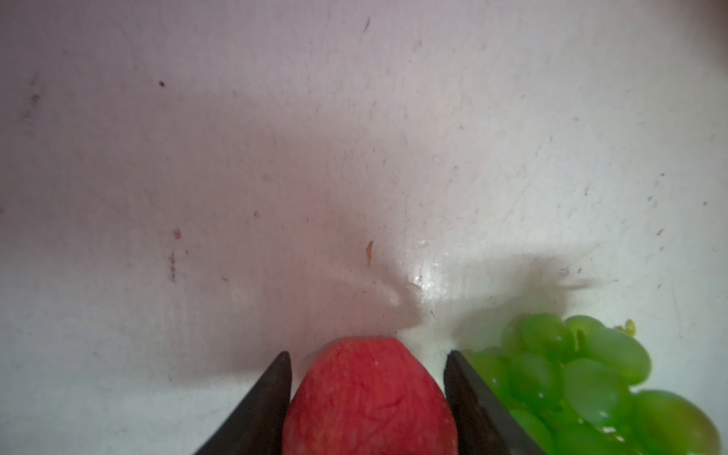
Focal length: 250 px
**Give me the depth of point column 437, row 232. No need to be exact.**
That's 4 in.

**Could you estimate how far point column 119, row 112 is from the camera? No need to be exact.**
Somewhere near 3 in.

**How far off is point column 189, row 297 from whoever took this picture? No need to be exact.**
4 in or so.

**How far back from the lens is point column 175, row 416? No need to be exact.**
Close to 4 in.

